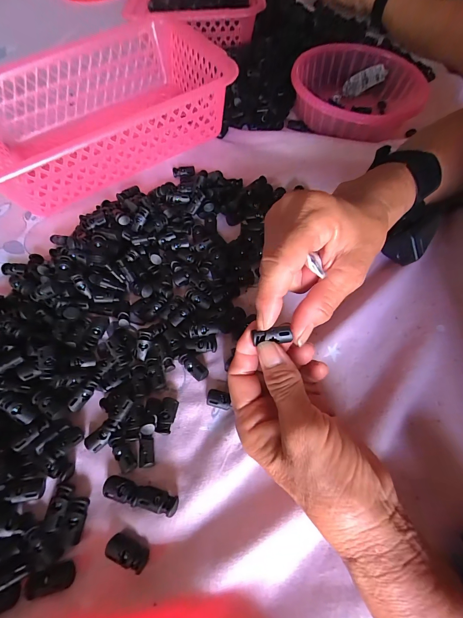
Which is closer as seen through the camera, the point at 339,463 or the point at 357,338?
the point at 339,463

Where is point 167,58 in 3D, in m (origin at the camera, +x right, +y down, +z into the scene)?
(-0.090, -0.354, 0.413)

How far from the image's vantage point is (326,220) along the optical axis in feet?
0.581

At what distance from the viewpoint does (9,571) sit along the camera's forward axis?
0.186 metres

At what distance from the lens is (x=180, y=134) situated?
345 mm

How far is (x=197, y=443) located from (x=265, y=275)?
0.469 ft

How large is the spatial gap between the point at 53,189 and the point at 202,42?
0.816 ft

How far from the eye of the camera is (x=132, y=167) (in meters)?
0.349

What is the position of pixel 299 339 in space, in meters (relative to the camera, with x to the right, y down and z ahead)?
(0.046, 0.021, 0.198)

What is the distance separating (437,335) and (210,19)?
516 millimetres

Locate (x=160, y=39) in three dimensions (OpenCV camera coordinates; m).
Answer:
(-0.098, -0.373, 0.404)

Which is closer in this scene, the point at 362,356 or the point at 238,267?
the point at 362,356

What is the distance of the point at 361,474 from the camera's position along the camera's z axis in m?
0.159

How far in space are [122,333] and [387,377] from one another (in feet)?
0.765

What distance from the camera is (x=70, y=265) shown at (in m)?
0.275

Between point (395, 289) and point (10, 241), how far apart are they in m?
0.415

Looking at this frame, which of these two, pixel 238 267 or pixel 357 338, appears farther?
pixel 238 267

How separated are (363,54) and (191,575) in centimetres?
60.3

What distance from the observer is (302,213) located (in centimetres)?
17.9

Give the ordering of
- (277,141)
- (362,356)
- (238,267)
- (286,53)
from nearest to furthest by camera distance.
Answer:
(362,356) → (238,267) → (277,141) → (286,53)

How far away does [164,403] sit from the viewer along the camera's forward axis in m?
0.236

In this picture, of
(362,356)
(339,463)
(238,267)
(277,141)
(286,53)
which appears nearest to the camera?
(339,463)

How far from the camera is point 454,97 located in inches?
19.28
